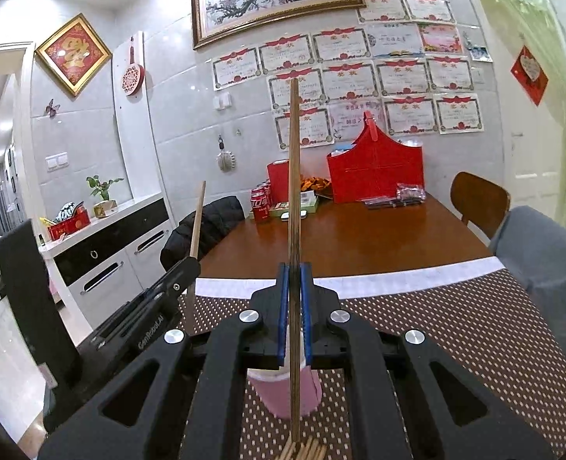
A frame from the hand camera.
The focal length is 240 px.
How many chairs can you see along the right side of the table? There are two.
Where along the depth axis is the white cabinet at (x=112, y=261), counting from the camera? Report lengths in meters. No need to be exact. about 1.03 m
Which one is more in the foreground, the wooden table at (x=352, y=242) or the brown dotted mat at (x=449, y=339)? the brown dotted mat
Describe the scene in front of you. I'm looking across a brown wooden table in a room with grey tiled walls, with a dark cloth covered in small pale marks over its near part. A pink cup and some thin wooden sticks are on the cloth, and a bright red bag sits at the far end. Rows of certificates hang on the wall behind, and a white cabinet stands on the left.
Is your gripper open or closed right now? It's closed around a long, thin wooden stick.
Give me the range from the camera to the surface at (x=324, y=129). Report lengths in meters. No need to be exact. about 1.09 m
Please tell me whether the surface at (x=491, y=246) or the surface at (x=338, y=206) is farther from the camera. the surface at (x=338, y=206)
